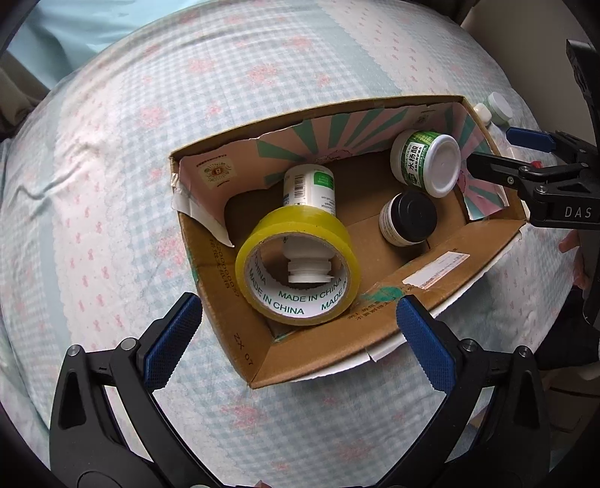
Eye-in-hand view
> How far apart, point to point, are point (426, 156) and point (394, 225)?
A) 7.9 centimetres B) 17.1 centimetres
A
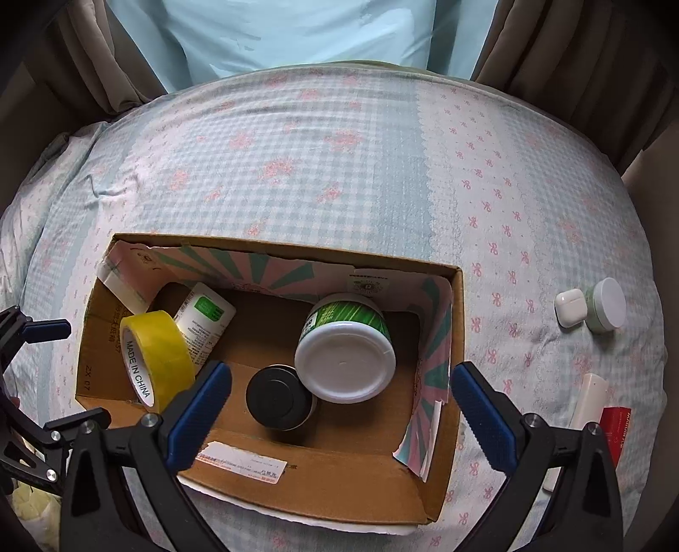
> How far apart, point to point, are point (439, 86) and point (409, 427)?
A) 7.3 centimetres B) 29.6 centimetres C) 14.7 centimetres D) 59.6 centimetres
D
